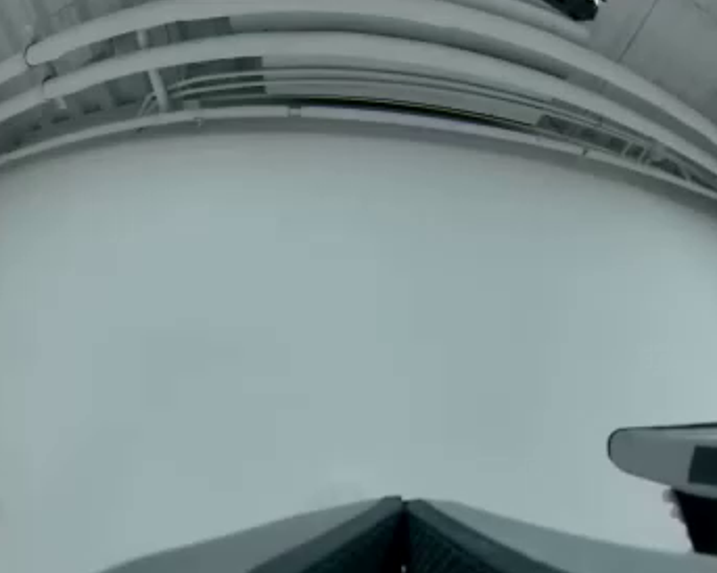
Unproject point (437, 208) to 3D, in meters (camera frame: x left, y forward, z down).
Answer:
(-0.279, 1.116, -0.289)

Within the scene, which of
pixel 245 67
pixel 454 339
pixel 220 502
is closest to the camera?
pixel 220 502

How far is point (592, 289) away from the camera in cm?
97.4

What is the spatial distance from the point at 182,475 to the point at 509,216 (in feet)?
4.33

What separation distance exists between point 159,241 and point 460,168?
3.746ft

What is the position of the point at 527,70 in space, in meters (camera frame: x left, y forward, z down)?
(-0.632, 1.062, -0.899)

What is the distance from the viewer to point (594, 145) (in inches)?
55.37

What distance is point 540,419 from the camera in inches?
27.86

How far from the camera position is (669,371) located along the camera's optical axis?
81.4cm

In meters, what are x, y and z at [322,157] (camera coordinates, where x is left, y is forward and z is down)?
(0.142, 1.216, -0.496)

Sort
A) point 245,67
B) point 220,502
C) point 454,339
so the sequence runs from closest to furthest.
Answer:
point 220,502, point 454,339, point 245,67

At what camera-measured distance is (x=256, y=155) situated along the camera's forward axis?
1.21m

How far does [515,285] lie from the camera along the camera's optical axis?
953mm

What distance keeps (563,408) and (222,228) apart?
3.855 feet

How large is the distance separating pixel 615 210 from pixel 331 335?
1.49m

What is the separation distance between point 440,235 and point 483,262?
174mm

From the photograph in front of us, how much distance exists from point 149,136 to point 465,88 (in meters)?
1.37

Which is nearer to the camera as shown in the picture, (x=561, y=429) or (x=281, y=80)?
(x=561, y=429)

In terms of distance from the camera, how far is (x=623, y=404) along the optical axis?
0.74 meters

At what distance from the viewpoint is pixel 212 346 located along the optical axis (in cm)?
79.7

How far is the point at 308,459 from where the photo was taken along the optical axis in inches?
25.78

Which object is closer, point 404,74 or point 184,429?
point 184,429

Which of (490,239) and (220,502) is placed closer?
(220,502)
